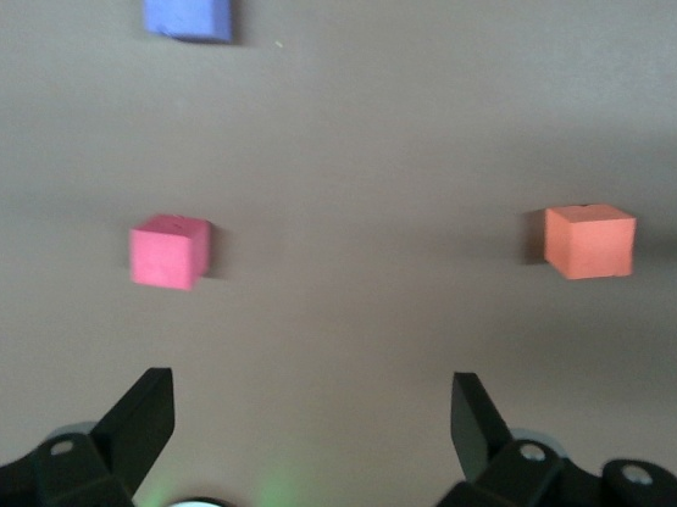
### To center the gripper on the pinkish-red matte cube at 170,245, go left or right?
Left.

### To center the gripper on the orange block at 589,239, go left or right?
Right.

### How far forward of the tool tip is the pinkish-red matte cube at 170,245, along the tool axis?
About 0.315 m.

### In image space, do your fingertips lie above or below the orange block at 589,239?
Below.

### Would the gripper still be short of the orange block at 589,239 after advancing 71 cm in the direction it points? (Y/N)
N.

